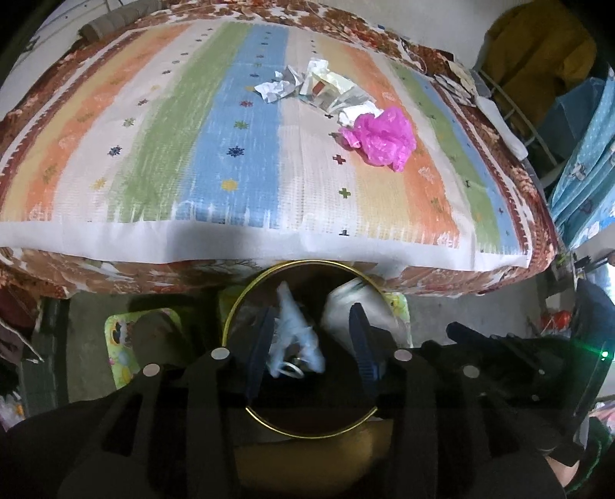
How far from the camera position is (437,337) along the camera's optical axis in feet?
3.003

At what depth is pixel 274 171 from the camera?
0.923 feet

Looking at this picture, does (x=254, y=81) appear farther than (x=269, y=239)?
Yes

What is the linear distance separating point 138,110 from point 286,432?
52.2 cm

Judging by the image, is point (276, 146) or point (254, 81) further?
point (254, 81)

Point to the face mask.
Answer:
(294,338)

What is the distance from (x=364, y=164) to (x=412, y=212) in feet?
0.337

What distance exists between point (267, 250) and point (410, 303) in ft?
2.757

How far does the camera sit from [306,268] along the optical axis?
0.314 metres

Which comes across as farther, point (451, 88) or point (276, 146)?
point (451, 88)

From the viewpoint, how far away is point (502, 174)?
552 millimetres

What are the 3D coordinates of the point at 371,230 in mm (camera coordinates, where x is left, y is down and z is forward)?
(-79, -32, 304)

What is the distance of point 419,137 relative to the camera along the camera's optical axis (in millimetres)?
445

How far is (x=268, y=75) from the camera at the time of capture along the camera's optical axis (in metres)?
0.373

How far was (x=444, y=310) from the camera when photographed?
3.216ft

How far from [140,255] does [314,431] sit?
0.302 m

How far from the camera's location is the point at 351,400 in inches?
10.84

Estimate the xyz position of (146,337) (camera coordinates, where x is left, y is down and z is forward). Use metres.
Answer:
(0.342, 0.173, 0.380)
